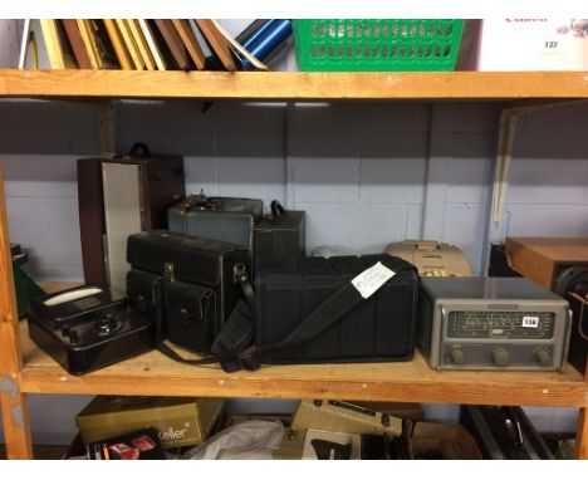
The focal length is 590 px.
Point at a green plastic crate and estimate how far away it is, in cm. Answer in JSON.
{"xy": [377, 44], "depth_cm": 122.8}
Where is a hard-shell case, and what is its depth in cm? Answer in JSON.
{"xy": [191, 282], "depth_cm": 133.9}
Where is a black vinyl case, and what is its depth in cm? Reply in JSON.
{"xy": [349, 332], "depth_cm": 130.6}
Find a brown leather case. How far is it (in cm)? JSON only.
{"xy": [151, 196], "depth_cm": 152.7}
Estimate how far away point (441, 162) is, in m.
1.74
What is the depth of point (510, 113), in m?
1.68
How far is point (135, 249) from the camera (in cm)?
141.4
